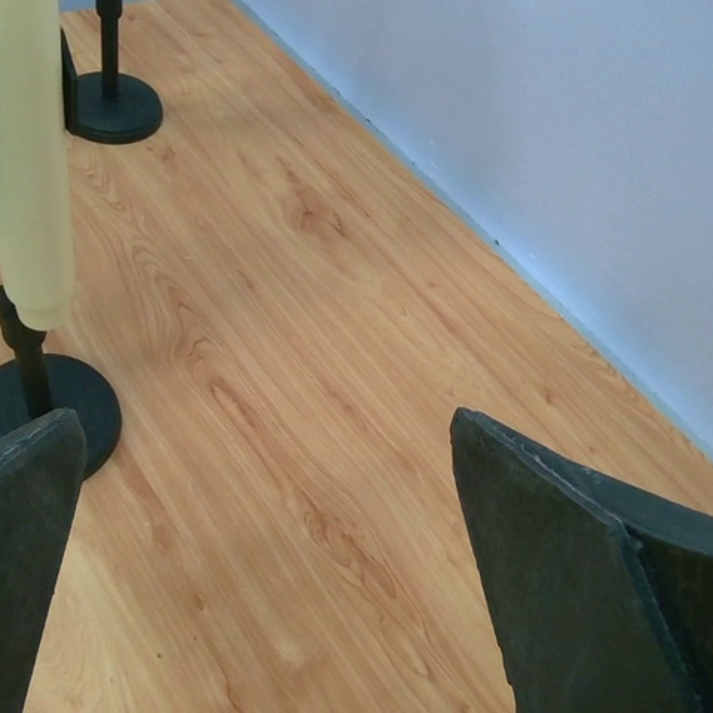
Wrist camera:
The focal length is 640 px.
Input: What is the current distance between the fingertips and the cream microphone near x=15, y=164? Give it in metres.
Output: Approx. 0.151 metres
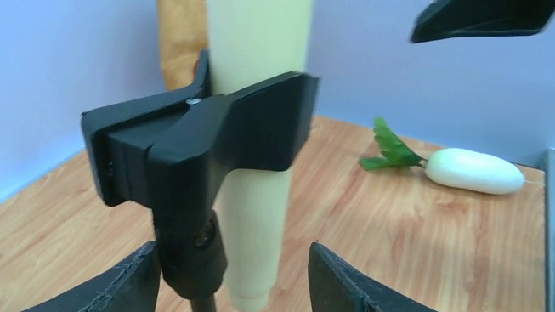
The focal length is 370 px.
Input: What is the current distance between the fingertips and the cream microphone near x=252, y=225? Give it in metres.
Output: Approx. 0.014 metres
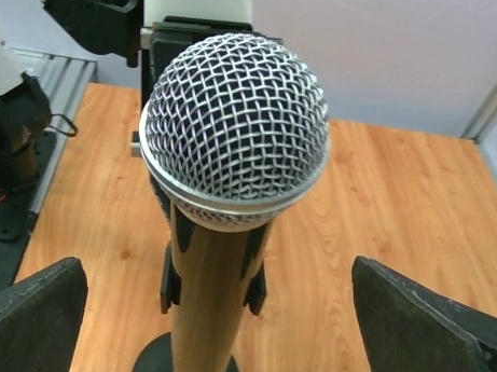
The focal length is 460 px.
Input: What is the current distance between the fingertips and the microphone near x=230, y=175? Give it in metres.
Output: Approx. 0.040 metres
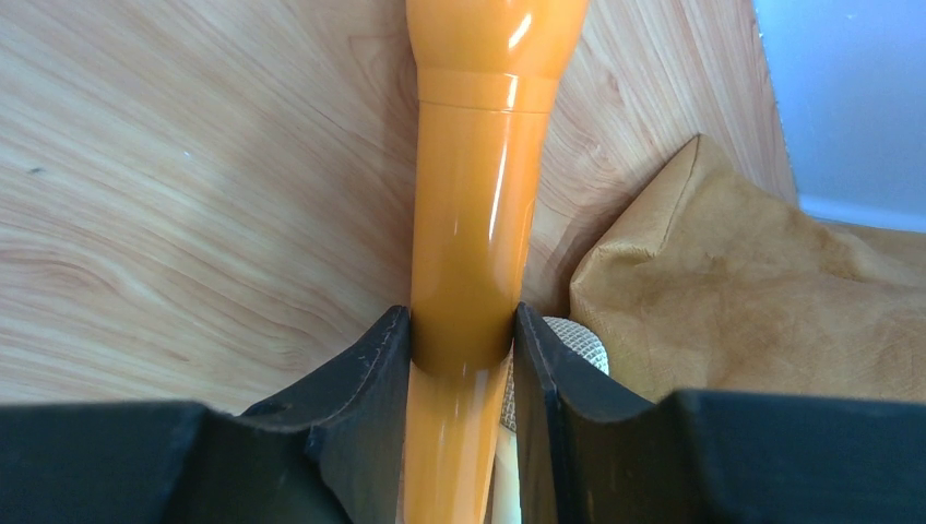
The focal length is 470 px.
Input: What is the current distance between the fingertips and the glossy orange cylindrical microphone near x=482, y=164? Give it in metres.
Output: Approx. 0.057 metres
